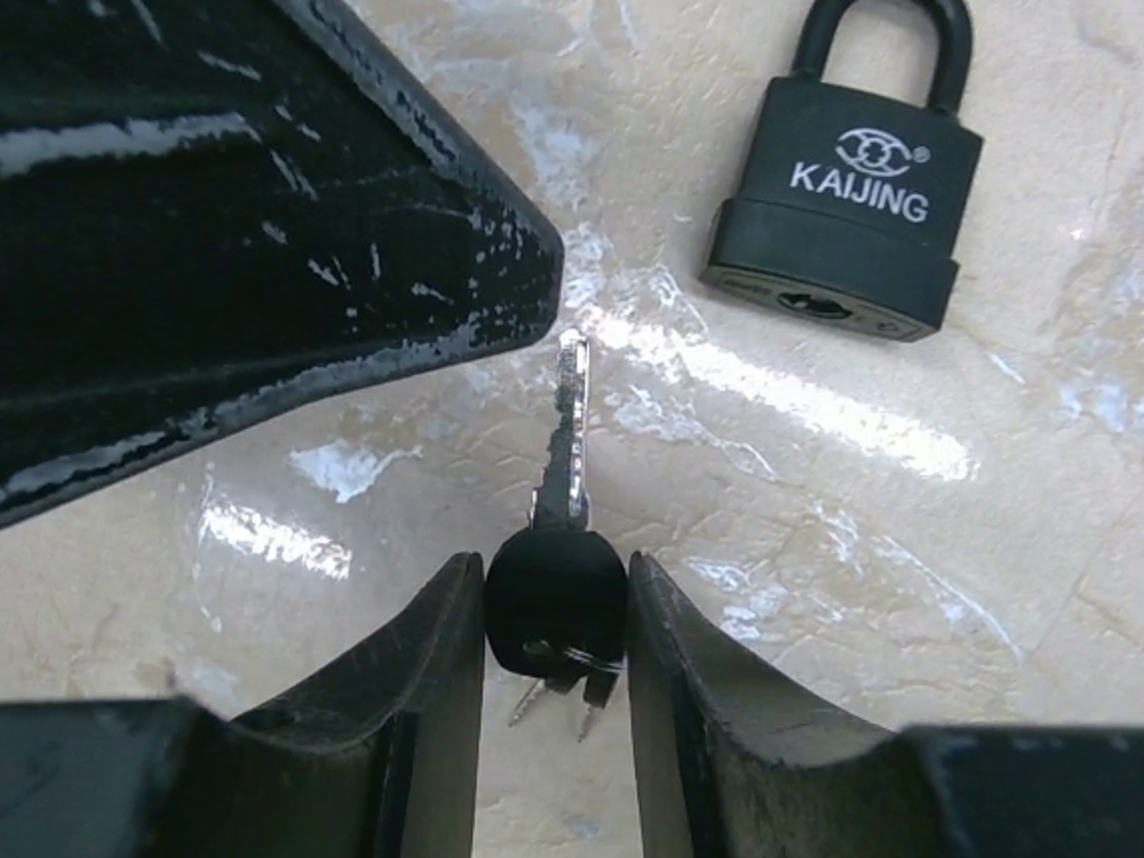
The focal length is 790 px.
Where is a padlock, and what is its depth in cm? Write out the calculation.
Location: (836, 231)
Edge pixels: (759, 122), (972, 176)
Apparent size = √((972 - 759)² + (176 - 122)²) = 220 px
True size ≈ 5.1 cm
Distance = focal length · true size / apparent size = 790 · 5.1 / 220 = 18.3 cm
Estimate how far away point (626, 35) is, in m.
0.203
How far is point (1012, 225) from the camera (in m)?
0.202
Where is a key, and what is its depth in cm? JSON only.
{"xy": [555, 578], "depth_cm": 14.0}
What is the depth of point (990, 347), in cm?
20.4
